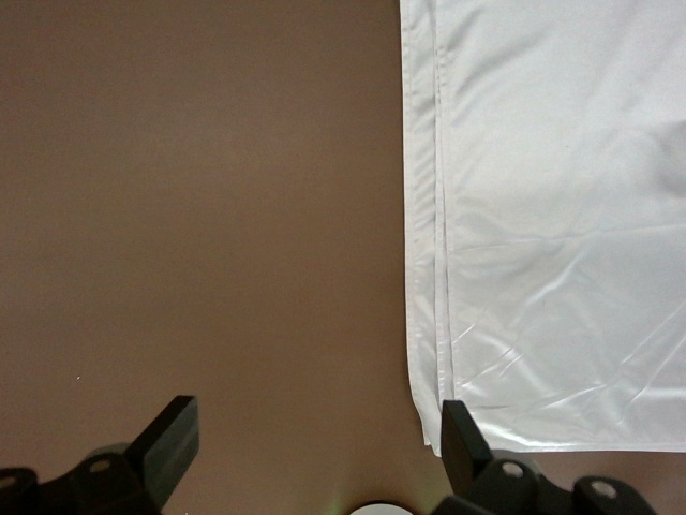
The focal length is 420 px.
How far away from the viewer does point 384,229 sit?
0.575 m

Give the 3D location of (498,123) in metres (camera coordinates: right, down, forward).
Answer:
(0.198, -0.179, 0.535)

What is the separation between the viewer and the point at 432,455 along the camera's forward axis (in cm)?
65.3

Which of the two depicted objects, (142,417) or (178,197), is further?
(142,417)

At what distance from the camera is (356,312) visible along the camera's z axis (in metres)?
0.605

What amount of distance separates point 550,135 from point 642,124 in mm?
115

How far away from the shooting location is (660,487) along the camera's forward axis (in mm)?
645

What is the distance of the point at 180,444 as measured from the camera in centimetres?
13.6

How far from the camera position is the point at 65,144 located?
0.570 meters

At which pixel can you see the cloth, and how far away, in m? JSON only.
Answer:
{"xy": [557, 215], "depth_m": 0.557}

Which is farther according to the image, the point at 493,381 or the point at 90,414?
the point at 90,414

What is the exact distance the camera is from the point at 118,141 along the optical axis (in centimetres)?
56.6

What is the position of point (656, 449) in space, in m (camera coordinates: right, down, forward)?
(0.472, 0.284, 0.628)

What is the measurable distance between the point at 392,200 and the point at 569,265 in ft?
0.857

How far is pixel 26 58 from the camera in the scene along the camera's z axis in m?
0.547

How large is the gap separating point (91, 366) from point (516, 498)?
71.5cm

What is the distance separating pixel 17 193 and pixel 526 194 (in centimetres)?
71.3

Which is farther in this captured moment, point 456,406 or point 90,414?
point 90,414
